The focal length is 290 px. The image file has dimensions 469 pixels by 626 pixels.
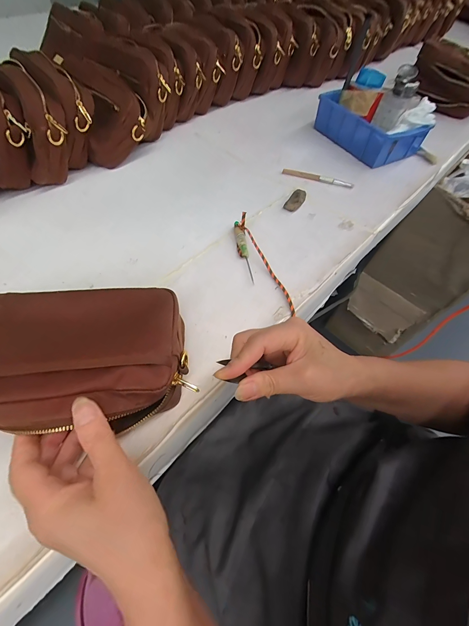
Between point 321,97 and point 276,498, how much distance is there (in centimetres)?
74.2

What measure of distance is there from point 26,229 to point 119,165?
8.24 inches

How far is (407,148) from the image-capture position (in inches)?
22.74

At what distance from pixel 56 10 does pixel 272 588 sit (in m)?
1.191

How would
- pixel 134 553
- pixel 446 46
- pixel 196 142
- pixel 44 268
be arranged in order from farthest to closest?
pixel 446 46 → pixel 196 142 → pixel 44 268 → pixel 134 553

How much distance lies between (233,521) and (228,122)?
755mm

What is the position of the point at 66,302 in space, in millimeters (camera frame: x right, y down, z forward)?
(-160, -10, 273)

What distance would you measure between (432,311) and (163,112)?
86.4 cm

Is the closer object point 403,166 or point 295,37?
point 403,166

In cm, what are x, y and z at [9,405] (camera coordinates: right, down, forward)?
(-17.2, 7.0, 21.8)

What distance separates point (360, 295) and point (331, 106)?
1.843 feet

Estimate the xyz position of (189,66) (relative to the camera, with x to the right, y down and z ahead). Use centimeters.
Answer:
(-8.7, -47.5, 55.2)

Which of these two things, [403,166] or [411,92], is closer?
[411,92]

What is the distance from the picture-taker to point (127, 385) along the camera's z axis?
0.234m

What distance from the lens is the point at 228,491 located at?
43.5 cm

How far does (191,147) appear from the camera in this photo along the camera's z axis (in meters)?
0.577

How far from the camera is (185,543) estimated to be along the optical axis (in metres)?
0.398

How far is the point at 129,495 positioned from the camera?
188 millimetres

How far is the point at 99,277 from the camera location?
0.374m

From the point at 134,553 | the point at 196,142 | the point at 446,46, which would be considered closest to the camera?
the point at 134,553

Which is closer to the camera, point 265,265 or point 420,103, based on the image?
point 265,265

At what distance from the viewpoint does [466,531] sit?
0.171 m

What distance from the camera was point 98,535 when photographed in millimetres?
176
